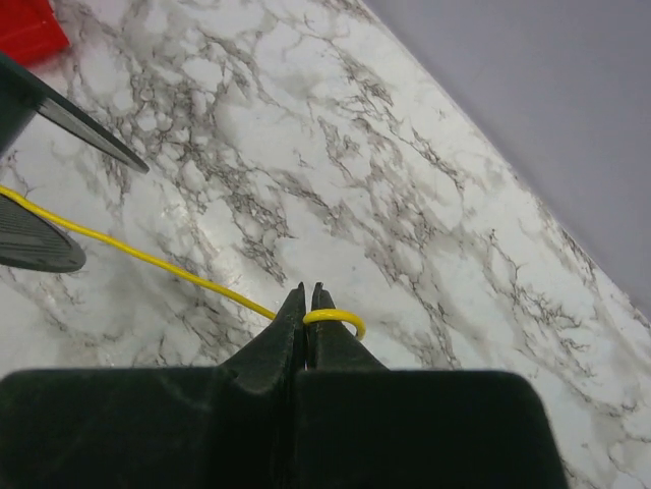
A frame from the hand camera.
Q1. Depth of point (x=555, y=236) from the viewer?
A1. roughly 19.6 inches

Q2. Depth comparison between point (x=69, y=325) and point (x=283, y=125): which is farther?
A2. point (x=283, y=125)

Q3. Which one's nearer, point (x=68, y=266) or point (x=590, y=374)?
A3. point (x=68, y=266)

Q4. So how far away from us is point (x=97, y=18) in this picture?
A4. roughly 20.2 inches

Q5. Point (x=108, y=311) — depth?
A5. roughly 16.1 inches

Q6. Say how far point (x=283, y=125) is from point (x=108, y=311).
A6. roughly 11.4 inches

